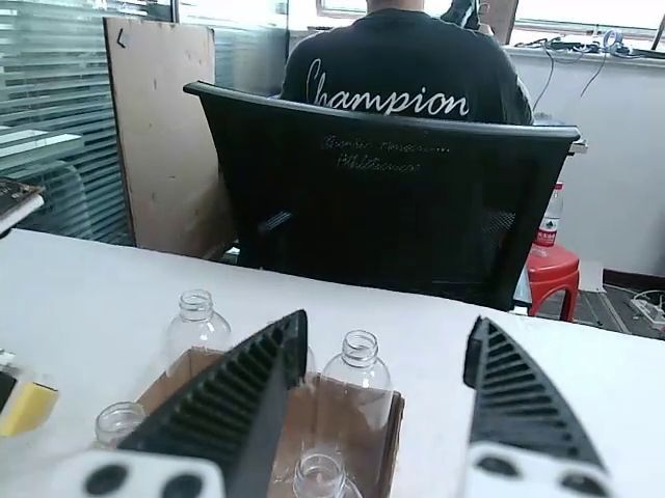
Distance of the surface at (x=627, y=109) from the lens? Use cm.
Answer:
181.2 cm
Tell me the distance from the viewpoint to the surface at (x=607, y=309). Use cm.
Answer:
190.0 cm
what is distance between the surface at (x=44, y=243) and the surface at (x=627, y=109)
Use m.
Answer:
1.996 m
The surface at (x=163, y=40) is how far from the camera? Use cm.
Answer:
104.8 cm
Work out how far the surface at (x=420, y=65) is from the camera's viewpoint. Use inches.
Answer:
29.3 in
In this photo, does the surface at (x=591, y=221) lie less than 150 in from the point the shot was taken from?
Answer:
yep
